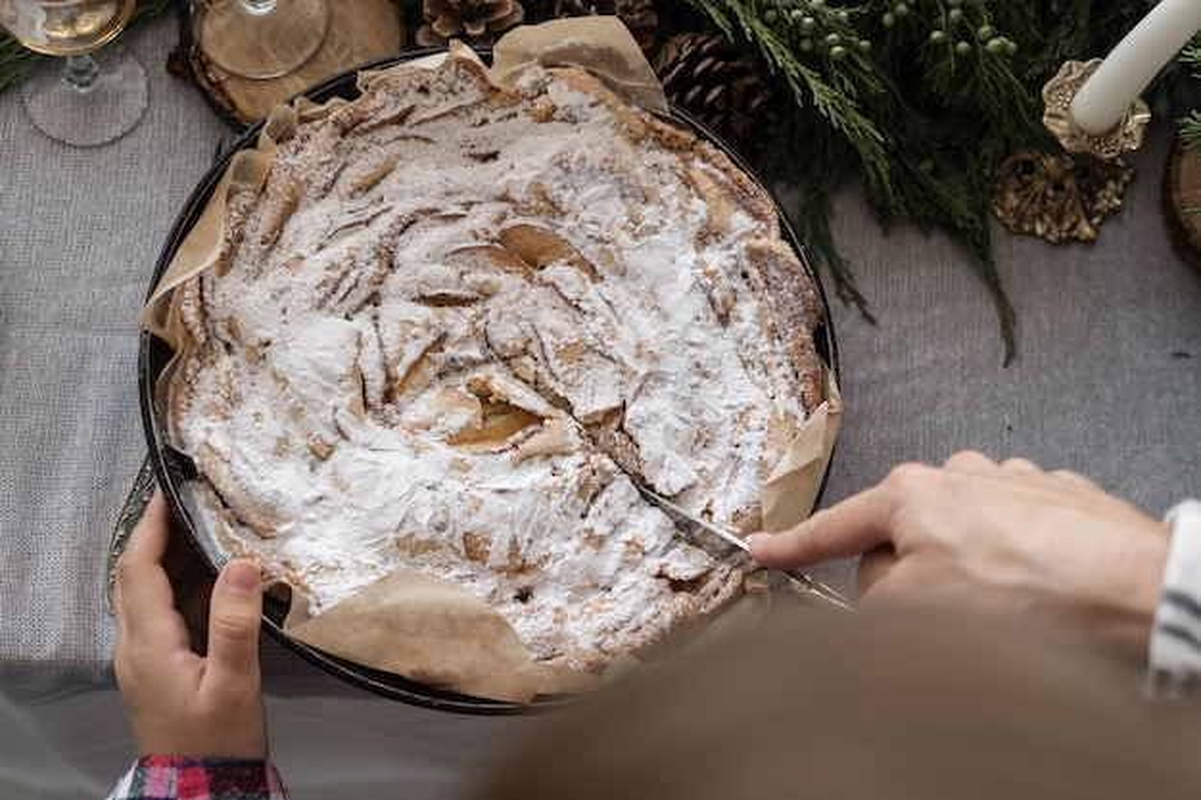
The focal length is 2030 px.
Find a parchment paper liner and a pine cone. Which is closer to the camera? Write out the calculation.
Parchment paper liner: pixel (419, 599), depth: about 78.1 cm
Pine cone: pixel (718, 87), depth: about 89.8 cm
Comparison: 78.1 < 89.8
Closer to the camera: parchment paper liner
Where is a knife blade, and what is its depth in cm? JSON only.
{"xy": [743, 545], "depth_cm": 81.3}
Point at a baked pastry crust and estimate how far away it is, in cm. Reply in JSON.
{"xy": [497, 359], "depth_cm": 86.1}
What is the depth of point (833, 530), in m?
0.72
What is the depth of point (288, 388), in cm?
83.0
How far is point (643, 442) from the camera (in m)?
0.84
